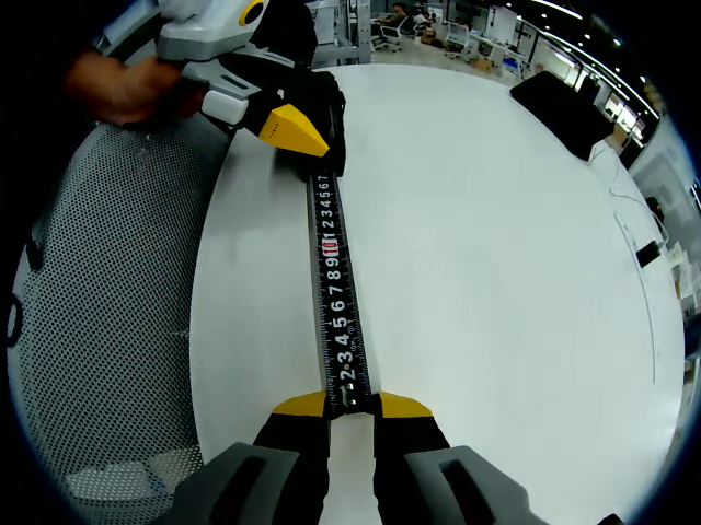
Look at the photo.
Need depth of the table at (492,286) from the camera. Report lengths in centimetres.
14.7cm
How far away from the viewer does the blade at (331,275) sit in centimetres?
13.1cm
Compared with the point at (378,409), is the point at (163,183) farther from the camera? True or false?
true
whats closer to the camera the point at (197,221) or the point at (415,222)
the point at (415,222)
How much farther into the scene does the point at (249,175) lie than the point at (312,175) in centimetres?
2.8cm
